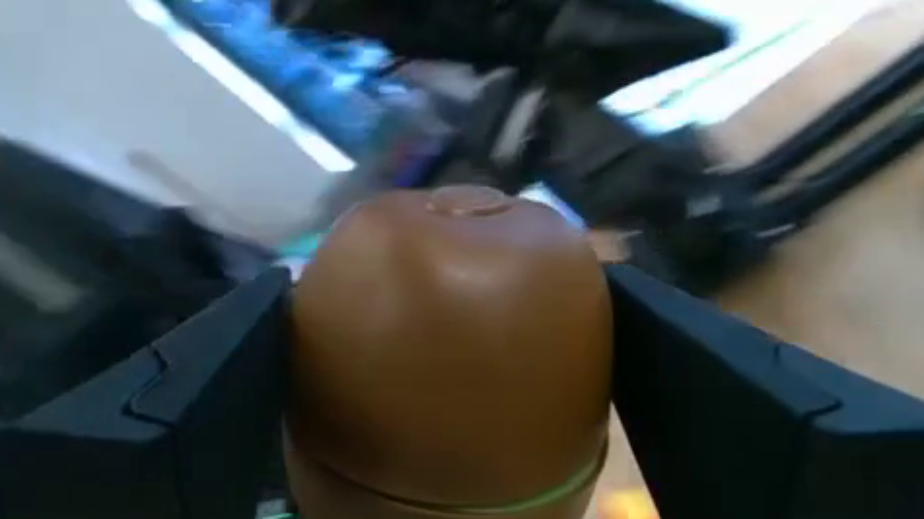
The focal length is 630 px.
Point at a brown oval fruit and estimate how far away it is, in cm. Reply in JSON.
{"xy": [448, 323], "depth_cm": 8.1}
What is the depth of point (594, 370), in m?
0.086
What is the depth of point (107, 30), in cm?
320.7
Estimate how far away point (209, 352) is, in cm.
7.2
